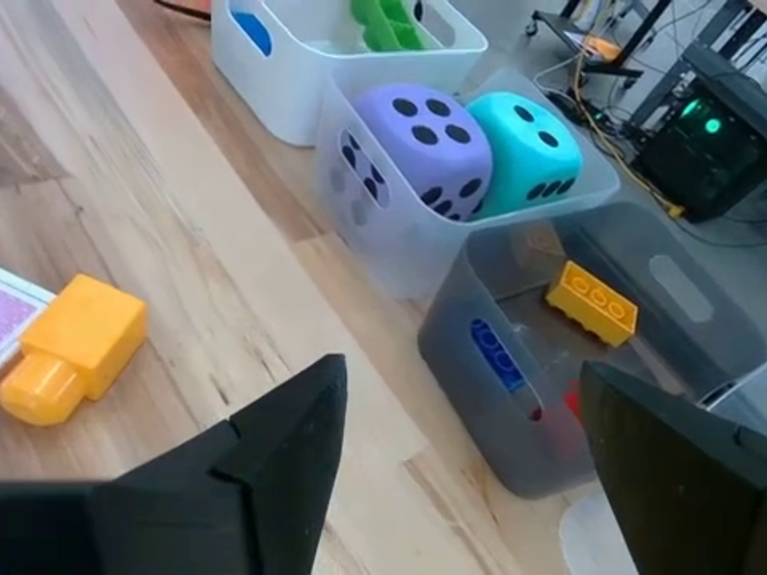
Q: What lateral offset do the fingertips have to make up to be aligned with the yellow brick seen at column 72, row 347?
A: left by 14.9 cm
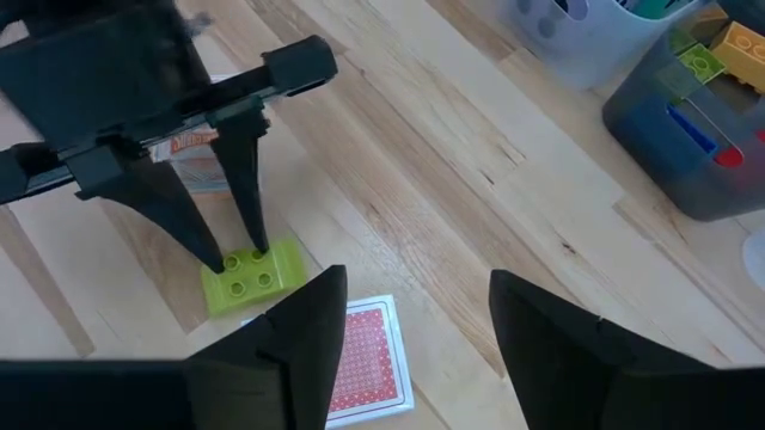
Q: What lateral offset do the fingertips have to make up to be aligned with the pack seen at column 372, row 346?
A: left by 1.7 cm
